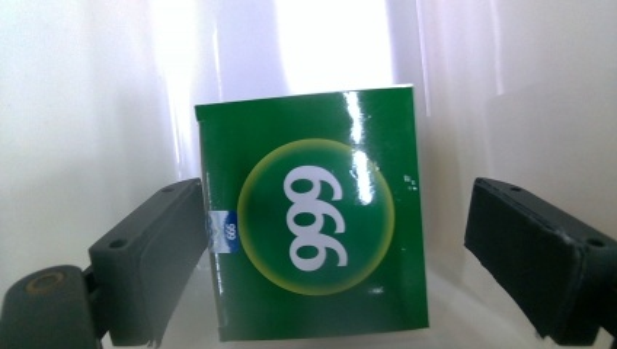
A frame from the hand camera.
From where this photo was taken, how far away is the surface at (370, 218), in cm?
roughly 11.0 cm
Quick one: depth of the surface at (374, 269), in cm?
roughly 11.1 cm
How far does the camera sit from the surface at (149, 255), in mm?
roughly 68 mm
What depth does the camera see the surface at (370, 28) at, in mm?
roughly 183 mm
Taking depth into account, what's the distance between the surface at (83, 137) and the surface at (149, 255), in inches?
roughly 6.6 in
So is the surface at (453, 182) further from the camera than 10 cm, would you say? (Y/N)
Y
